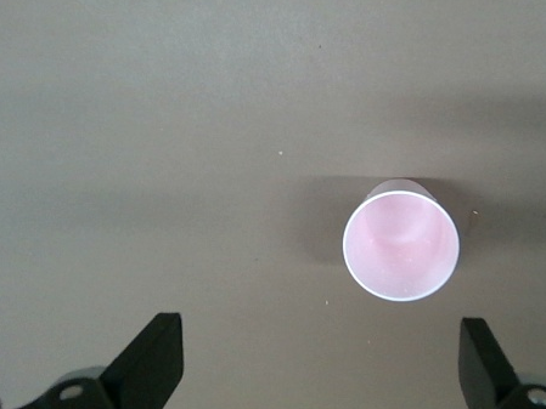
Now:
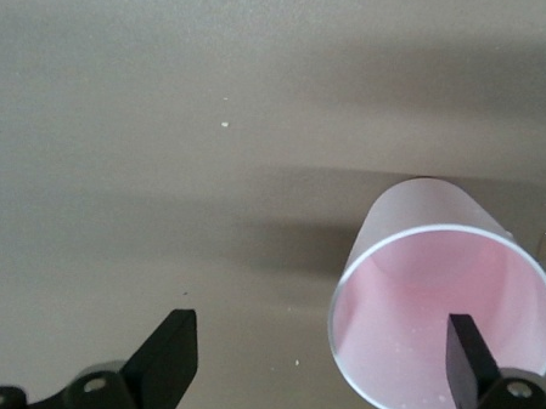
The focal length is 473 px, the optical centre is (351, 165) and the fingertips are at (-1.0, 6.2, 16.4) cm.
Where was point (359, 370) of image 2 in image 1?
[361, 274]
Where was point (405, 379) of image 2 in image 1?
[388, 284]
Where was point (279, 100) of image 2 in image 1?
[312, 137]
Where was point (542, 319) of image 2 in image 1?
[451, 245]
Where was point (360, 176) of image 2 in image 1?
[360, 180]
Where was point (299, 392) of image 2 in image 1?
[329, 323]
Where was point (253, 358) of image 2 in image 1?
[298, 301]
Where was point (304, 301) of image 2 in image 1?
[329, 260]
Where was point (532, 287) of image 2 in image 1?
[443, 228]
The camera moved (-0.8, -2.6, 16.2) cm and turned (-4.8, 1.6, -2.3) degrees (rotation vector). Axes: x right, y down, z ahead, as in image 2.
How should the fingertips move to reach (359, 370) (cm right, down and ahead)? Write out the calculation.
In image 1: (361, 274)
Lens distortion: small
With the camera's turn undone = (361, 274) rotated by (4.8, -1.6, 2.3) degrees = (344, 233)
Parallax in y = 233 - 370 = -137 px
Pixels from centre = 233 - 165 = 68 px
Depth = (focal length * move down - pixels from centre * move ahead) / parallax = (473 * (-2.6) - 68 * 16.2) / (-137) = (-1229.8 - 1101.6) / (-137) = -2331.4 / (-137) = 17.0 cm
Right of the camera = (x - centre x) * depth / focal length = (359 - 351) * 17.0 / 473 = 0.3 cm
Down from the camera = (y - centre y) * depth / focal length = (370 - 165) * 17.0 / 473 = 7.4 cm
From the fingertips = (right, down, depth) - fingertips = (0.3, 7.4, 17.0) - (-1.0, 6.2, 16.4) = (1.3, 1.2, 0.6) cm
Would closing now pinch that exact spot? maybe
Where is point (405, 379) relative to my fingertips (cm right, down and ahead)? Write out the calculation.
In image 1: (388, 284)
Lens distortion: small
With the camera's turn undone = (388, 284) rotated by (4.8, -1.6, 2.3) degrees = (370, 244)
Parallax in y = 244 - 379 = -135 px
Pixels from centre = 244 - 165 = 79 px
Depth = (focal length * move down - pixels from centre * move ahead) / parallax = (473 * (-2.6) - 79 * 16.2) / (-135) = (-1229.8 - 1279.8) / (-135) = -2509.6 / (-135) = 18.6 cm
Right of the camera = (x - centre x) * depth / focal length = (405 - 351) * 18.6 / 473 = 2.1 cm
Down from the camera = (y - centre y) * depth / focal length = (379 - 165) * 18.6 / 473 = 8.4 cm
From the fingertips = (right, down, depth) - fingertips = (2.1, 8.4, 18.6) - (-1.0, 6.2, 16.4) = (3.1, 2.2, 2.2) cm
Would closing now pinch that exact spot? no
